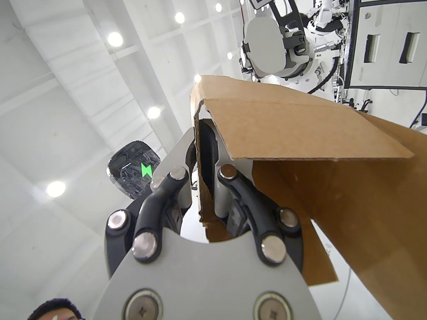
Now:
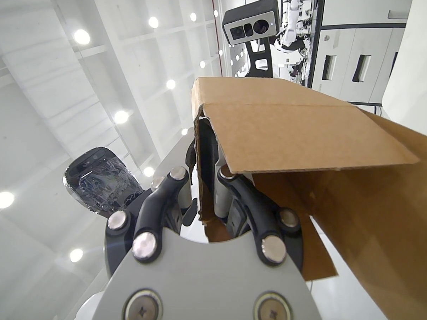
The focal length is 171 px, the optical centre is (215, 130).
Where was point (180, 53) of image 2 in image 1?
[207, 46]
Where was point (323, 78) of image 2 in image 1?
[366, 60]
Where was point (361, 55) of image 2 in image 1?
[408, 33]
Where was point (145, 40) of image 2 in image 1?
[172, 36]
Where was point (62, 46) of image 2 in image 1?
[99, 49]
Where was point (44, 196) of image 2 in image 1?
[90, 185]
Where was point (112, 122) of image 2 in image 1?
[146, 117]
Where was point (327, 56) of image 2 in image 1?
[369, 36]
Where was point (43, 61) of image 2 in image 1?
[84, 64]
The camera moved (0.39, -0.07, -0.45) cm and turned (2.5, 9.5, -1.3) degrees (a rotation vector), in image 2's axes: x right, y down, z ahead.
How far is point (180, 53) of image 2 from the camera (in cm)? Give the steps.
In image 1: (207, 46)
Lens distortion: small
With the camera's turn undone = (207, 46) rotated by (-2.5, -9.5, 1.3) degrees = (180, 53)
Parallax in x = 180 - 180 = 0 px, too small to triangulate
Estimated depth ≈ 506.5 cm
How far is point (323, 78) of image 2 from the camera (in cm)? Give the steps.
In image 1: (366, 60)
Lens distortion: too large to triangulate
Estimated depth ≈ 79.5 cm
